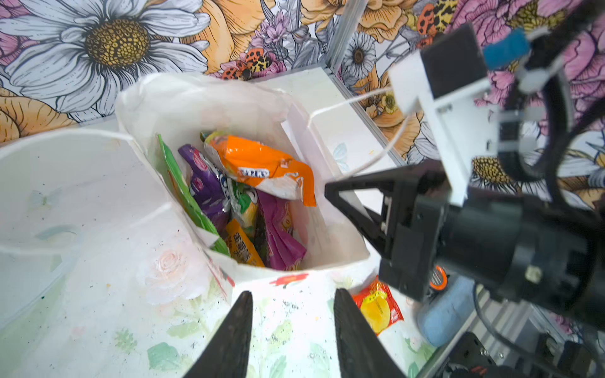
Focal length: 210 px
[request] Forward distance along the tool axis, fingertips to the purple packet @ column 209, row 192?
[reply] 213 millimeters.
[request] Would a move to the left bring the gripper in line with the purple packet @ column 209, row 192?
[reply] Yes.
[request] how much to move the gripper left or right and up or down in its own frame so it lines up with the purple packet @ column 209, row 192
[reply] 122 millimeters to the left, then 65 millimeters down.
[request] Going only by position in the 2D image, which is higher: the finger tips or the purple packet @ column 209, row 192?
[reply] The purple packet @ column 209, row 192.
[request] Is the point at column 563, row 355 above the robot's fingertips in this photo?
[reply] No.
